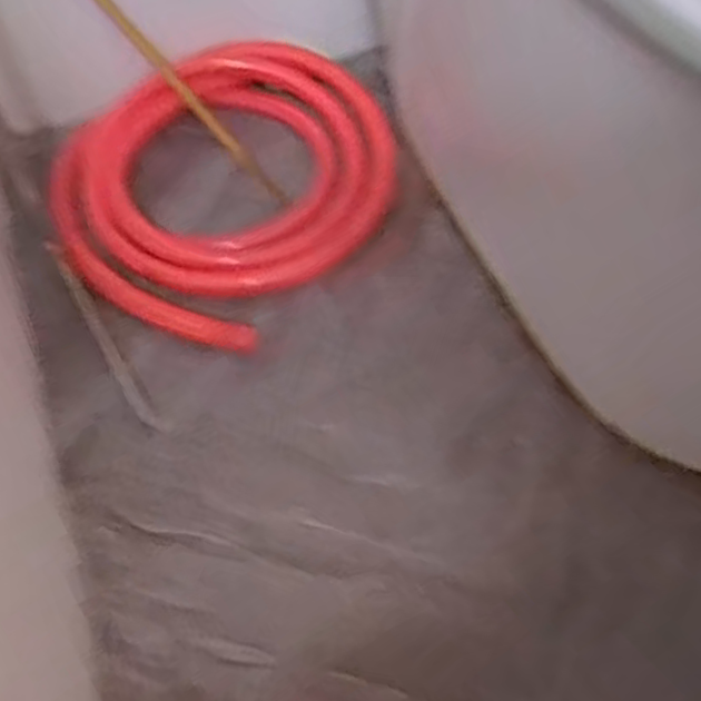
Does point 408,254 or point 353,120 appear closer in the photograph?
point 408,254

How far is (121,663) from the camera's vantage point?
0.610m

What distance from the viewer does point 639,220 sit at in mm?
620

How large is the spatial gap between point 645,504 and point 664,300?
18.7 centimetres

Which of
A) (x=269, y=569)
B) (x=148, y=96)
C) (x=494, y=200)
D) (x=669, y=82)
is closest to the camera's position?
(x=669, y=82)

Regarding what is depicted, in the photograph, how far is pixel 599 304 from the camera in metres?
0.766

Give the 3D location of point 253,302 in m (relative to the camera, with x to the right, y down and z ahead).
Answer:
(-0.102, -0.051, 0.816)

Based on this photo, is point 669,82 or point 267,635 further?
point 267,635

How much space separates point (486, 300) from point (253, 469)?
30.4 centimetres

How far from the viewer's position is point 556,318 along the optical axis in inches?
33.14

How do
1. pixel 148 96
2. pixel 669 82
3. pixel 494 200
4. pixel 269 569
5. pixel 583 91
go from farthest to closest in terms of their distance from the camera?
pixel 148 96 → pixel 494 200 → pixel 269 569 → pixel 583 91 → pixel 669 82

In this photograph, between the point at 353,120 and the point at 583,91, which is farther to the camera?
the point at 353,120

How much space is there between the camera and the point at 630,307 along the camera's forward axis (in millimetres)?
731

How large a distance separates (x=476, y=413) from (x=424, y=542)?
0.135m

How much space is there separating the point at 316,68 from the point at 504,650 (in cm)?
73.0

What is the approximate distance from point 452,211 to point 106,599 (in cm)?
54.4

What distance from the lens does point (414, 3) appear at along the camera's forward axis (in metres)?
0.751

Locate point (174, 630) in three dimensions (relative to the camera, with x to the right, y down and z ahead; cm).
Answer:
(-14.3, 22.7, 62.9)

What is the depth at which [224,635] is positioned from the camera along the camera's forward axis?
2.053 ft

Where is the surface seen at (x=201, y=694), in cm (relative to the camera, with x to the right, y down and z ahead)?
(-11.4, 26.5, 59.8)

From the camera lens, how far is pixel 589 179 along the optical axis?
0.650 metres

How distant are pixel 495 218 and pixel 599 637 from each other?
0.423m

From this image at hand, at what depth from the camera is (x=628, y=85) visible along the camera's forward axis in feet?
1.736
